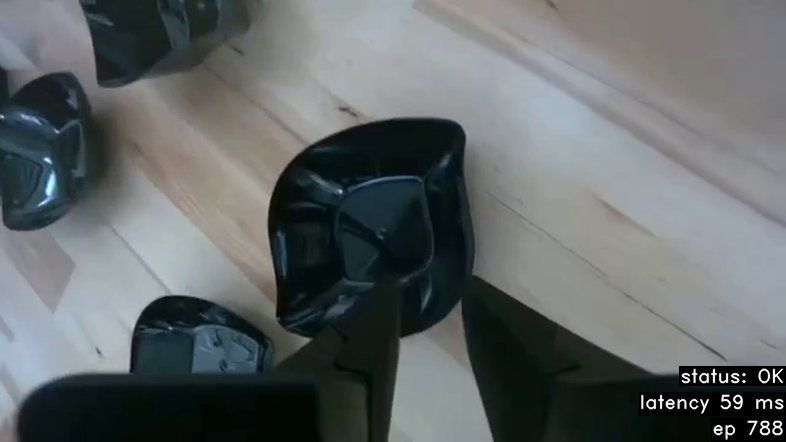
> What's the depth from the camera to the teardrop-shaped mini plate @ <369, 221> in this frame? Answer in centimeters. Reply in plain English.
Its depth is about 15.5 centimeters.
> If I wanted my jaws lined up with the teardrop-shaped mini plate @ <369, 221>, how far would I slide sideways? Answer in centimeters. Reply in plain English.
Probably 1.9 centimeters left.
